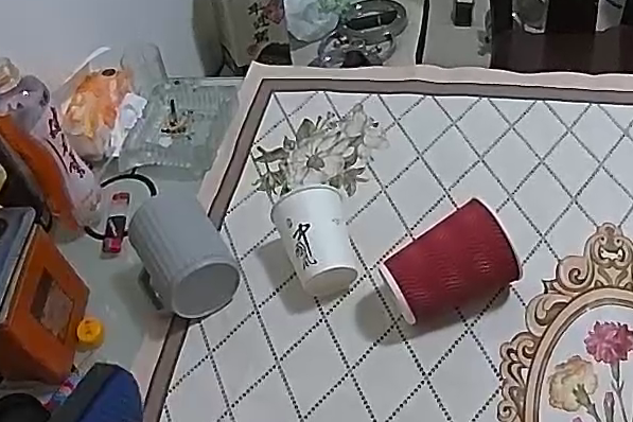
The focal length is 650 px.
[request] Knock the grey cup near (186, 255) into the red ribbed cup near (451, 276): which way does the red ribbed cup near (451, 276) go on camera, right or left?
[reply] right
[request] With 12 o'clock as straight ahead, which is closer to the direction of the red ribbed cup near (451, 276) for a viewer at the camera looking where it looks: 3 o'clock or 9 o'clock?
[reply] 3 o'clock
